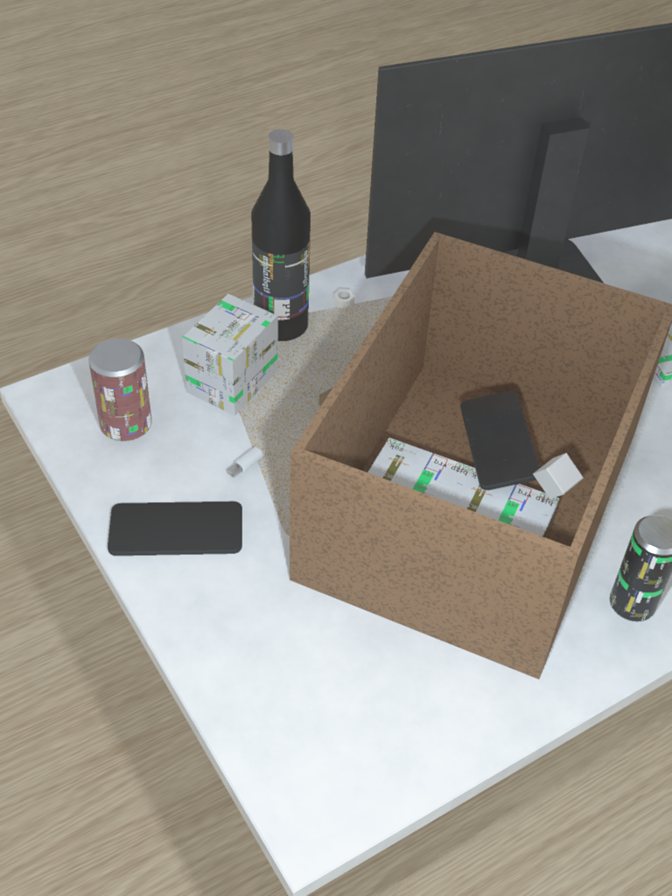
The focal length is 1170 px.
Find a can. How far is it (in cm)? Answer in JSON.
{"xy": [121, 388], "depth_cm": 140.0}
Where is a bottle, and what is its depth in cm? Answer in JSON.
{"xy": [282, 242], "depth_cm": 147.9}
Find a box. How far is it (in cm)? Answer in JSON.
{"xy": [230, 353], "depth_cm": 144.2}
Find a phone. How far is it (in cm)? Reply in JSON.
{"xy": [500, 440], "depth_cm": 137.2}
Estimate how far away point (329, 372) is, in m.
1.57
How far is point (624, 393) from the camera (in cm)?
145.8
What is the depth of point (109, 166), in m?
2.92
